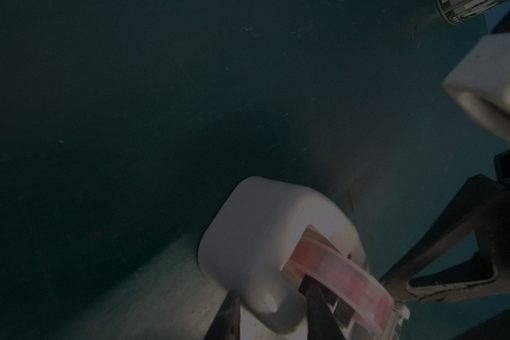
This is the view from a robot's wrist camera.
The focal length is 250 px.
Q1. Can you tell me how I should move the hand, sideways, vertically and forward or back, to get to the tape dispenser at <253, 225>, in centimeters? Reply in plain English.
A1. For the jaws to reach the tape dispenser at <253, 225>, they need to travel 0.9 cm to the left, 1.1 cm up and 1.4 cm forward.

